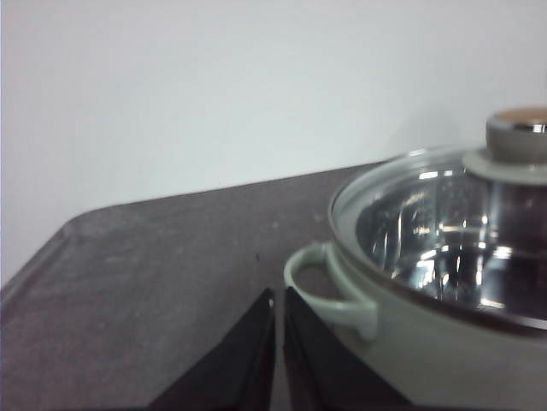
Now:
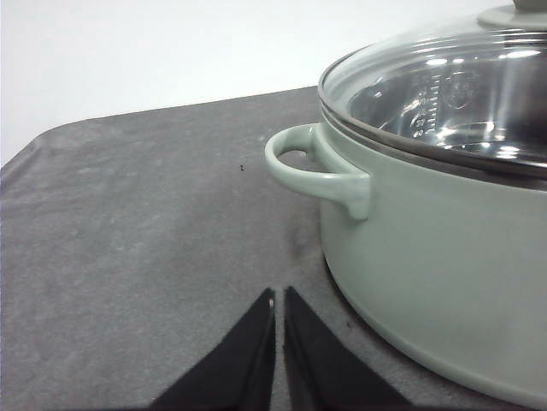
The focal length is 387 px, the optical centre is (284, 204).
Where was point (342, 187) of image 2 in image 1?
[352, 314]
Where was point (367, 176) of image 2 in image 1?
[374, 305]
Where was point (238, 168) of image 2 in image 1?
[254, 257]
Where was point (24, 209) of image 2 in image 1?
[55, 300]
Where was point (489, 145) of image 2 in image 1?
[484, 245]
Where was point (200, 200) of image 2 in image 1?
[219, 292]
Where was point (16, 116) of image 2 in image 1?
[48, 203]
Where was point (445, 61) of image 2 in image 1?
[438, 173]
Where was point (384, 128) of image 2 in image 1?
[388, 237]
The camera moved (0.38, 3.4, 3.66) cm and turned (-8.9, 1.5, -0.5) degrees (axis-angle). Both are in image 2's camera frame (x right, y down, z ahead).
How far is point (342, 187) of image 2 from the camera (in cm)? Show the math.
In image 1: (352, 314)
Lens distortion: small
With the camera's turn undone = (352, 314) rotated by (8.9, -1.5, 0.5) degrees = (339, 251)
Shift in y = 251 - 187 = 64 px
Pixels from centre = 251 - 204 = 47 px
Depth = (focal length * move down - pixels from centre * move ahead) / shift = (387 * 3.4 - 47 * 3.66) / 64 = (1315.8 - 172.02) / 64 = 1143.78 / 64 = 17.9 cm
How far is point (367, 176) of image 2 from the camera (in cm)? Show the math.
In image 1: (374, 305)
Lens distortion: small
With the camera's turn undone = (374, 305) rotated by (8.9, -1.5, 0.5) degrees = (360, 243)
Shift in y = 243 - 176 = 67 px
Pixels from centre = 243 - 204 = 39 px
Depth = (focal length * move down - pixels from centre * move ahead) / shift = (387 * 3.4 - 39 * 3.66) / 67 = (1315.8 - 142.74) / 67 = 1173.06 / 67 = 17.5 cm
